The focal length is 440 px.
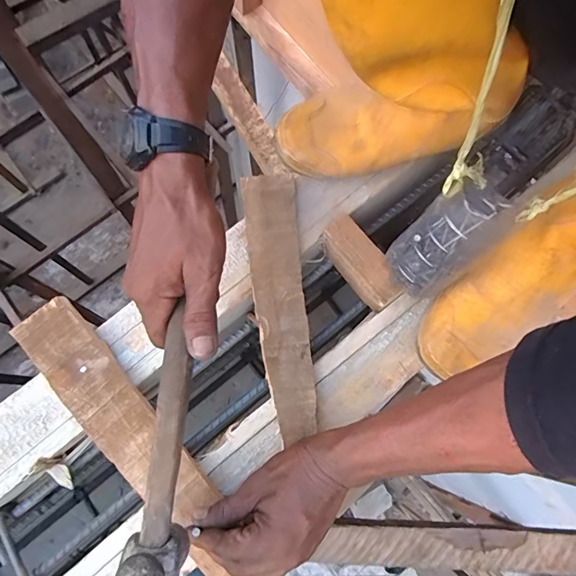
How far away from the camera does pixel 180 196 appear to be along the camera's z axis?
307 millimetres

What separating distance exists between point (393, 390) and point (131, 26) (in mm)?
376

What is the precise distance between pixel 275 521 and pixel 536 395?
20.3cm

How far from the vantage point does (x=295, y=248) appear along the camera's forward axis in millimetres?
449

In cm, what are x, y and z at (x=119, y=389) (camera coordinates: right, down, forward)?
(-16.0, 9.6, 40.4)

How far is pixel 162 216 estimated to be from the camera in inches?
12.02

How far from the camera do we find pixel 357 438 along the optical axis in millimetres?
322

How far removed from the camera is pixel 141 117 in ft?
0.97

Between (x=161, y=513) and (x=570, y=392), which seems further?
(x=161, y=513)

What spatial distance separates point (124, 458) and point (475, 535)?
62.2cm

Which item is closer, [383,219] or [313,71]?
[383,219]

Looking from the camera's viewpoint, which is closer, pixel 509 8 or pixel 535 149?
pixel 509 8

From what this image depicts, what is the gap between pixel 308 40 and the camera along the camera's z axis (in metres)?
0.95

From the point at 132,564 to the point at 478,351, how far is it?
1.075 ft

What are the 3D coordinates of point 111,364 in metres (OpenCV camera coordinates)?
(-0.169, 0.074, 0.411)

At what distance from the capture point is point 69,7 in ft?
7.43

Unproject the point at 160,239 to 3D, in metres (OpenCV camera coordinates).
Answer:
(-0.089, -0.033, 0.304)

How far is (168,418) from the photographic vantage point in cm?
28.8

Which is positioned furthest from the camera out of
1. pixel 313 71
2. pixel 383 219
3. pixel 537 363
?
pixel 313 71

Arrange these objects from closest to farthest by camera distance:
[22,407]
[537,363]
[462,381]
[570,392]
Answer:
[570,392], [537,363], [462,381], [22,407]

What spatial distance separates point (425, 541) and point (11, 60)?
1.64 meters

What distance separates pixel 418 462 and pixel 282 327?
18.0cm

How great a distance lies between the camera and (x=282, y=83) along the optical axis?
111.3 centimetres
